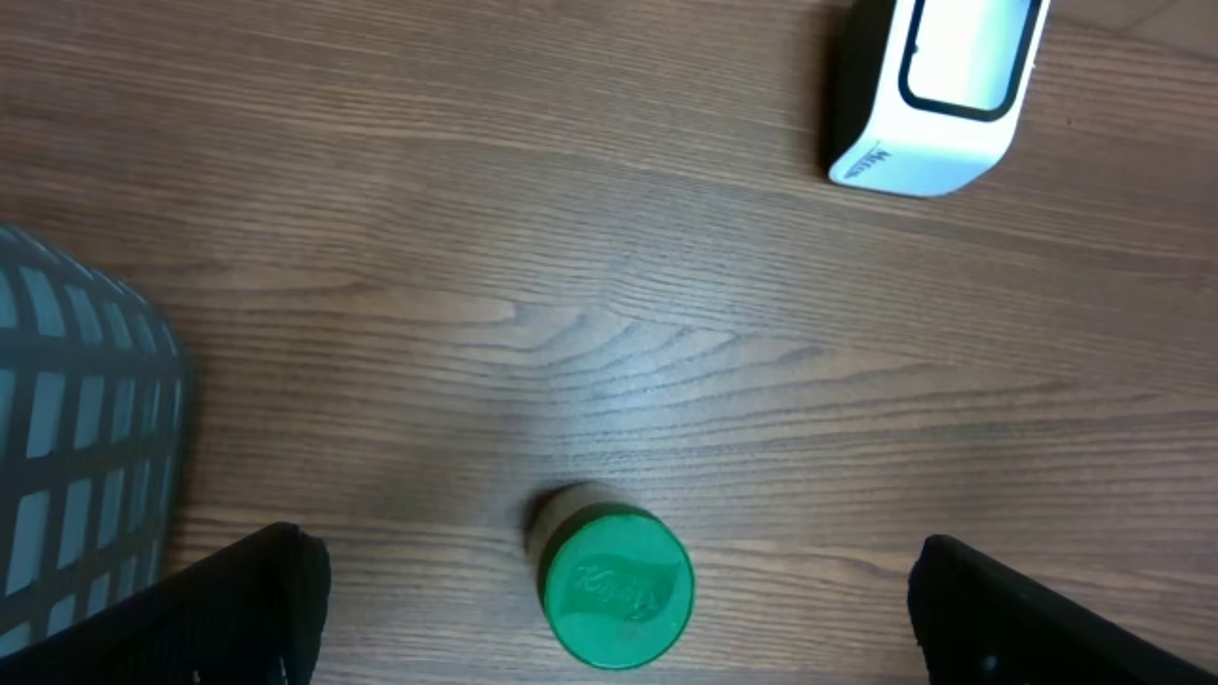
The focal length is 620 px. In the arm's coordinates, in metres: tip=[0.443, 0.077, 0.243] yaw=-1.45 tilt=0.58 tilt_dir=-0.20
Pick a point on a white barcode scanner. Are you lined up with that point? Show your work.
White barcode scanner: at (937, 56)
Where the gripper would land: (515, 447)
Gap right in the picture ≈ 0.211 m
Gap up in the picture ≈ 0.210 m
Picture right, in the arm's axes = (cos(yaw), sin(yaw)) = (cos(-1.45), sin(-1.45)) = (0.121, -0.993)
Picture up, in the arm's axes = (-sin(yaw), cos(yaw)) = (0.993, 0.121)
Move = gap right × picture right + gap up × picture up = 0.211 × (0.121, -0.993) + 0.210 × (0.993, 0.121) = (0.234, -0.184) m
New position = tip + move = (0.443, 0.077) + (0.234, -0.184) = (0.677, -0.107) m
Distance to move = √(0.234² + (-0.184)²) = 0.298 m
Lined up (within 0.02 m)? 0.298 ≥ 0.02, so no
